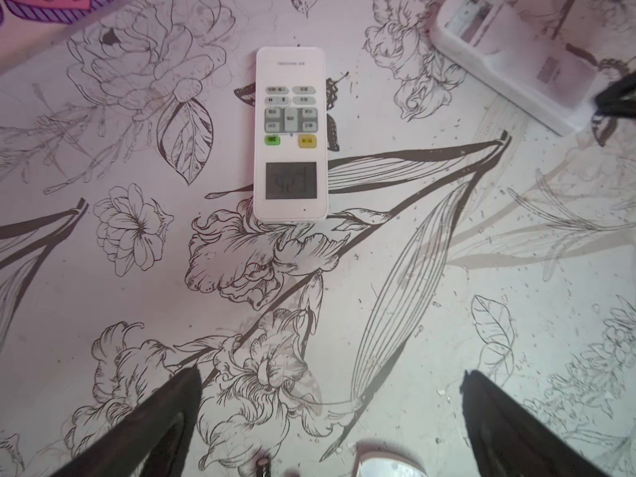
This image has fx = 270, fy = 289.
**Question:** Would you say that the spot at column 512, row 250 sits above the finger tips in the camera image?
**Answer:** yes

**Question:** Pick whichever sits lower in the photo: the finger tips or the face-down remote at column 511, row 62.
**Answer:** the finger tips

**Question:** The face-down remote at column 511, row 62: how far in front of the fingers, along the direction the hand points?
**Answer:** 188 mm

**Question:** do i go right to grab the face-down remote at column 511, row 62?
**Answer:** yes

